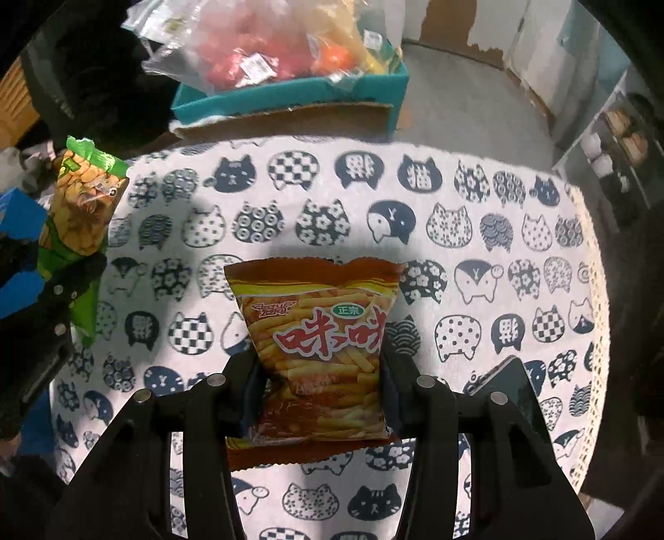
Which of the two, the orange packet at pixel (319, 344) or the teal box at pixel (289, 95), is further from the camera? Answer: The teal box.
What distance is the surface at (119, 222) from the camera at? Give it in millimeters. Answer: 194mm.
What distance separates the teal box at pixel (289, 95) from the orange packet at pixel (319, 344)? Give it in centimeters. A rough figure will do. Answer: 33cm.
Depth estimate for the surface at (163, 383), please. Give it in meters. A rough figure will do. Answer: 0.16m.
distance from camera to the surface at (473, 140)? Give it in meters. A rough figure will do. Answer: 0.70m.
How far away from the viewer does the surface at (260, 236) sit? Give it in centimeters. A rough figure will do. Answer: 19cm.
